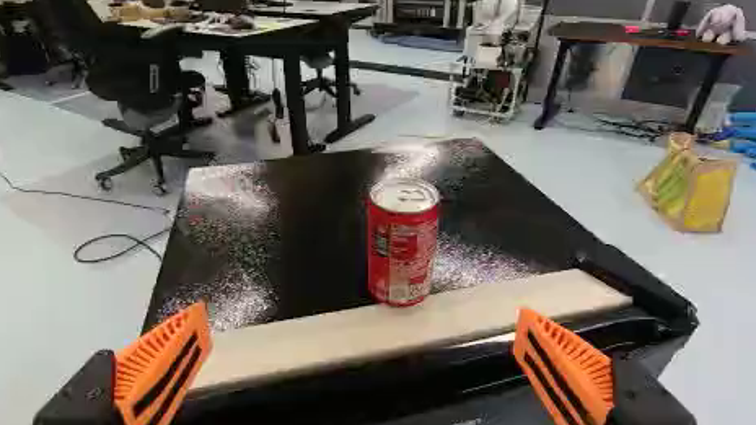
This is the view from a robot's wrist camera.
1. If they were exactly equal in size, which would fill less of the frame: the plush toy or the pale strip?
the plush toy
2. To drag the plush toy away from the pale strip, should I pull it rightward in the picture?
yes
3. Suppose the plush toy is to be moved into the pale strip's column of the photo. Is the needed shift toward the right?
no
4. Raising the minimum range of a depth filter until one of the pale strip or the plush toy is dropped, which goes first?
the pale strip
